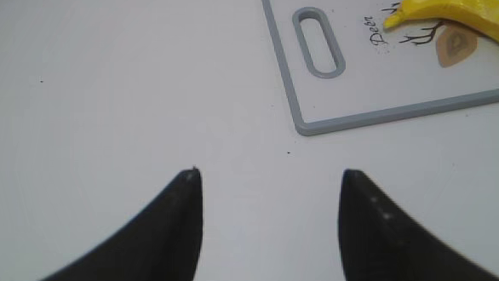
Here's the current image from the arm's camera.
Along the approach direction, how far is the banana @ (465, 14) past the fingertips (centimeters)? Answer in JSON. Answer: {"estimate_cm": 33.8}
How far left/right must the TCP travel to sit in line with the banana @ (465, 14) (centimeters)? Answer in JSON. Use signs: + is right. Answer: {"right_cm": 20.6}
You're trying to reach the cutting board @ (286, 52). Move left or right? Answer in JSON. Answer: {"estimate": "right"}
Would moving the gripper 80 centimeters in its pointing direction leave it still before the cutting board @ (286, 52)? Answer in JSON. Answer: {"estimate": false}
